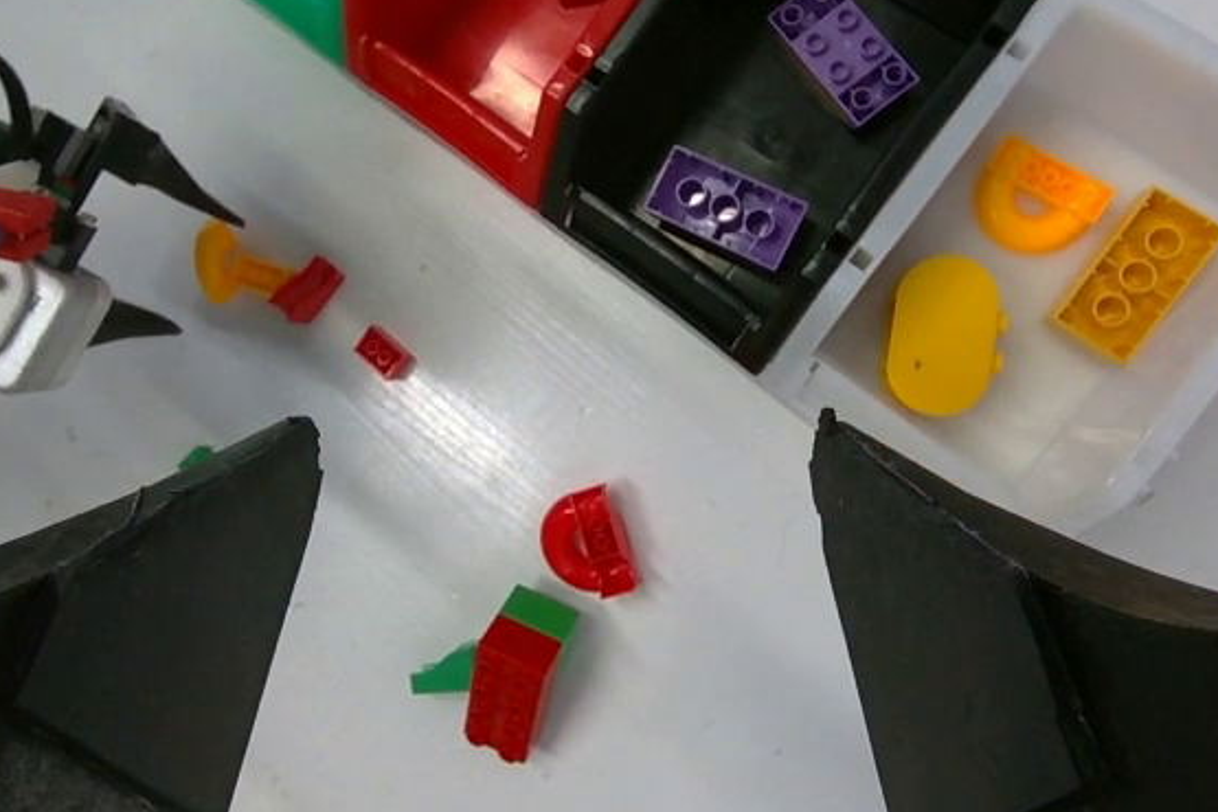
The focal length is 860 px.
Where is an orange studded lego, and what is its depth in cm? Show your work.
Pixel: (1168, 240)
Endpoints: (1088, 344), (1190, 209)
Apparent size = √((1190 − 1088)² + (344 − 209)²) = 169 px
Physical size ≈ 6.5 cm
Distance from the camera = focal length × physical size / apparent size = 860 × 6.5 / 169 = 33.1 cm
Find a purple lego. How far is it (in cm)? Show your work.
Pixel: (734, 211)
Endpoints: (658, 176), (793, 239)
Apparent size = √((793 − 658)² + (239 − 176)²) = 149 px
Physical size ≈ 6.5 cm
Distance from the camera = focal length × physical size / apparent size = 860 × 6.5 / 149 = 37.5 cm
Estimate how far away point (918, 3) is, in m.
0.36
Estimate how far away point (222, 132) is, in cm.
45.8
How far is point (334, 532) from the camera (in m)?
0.43
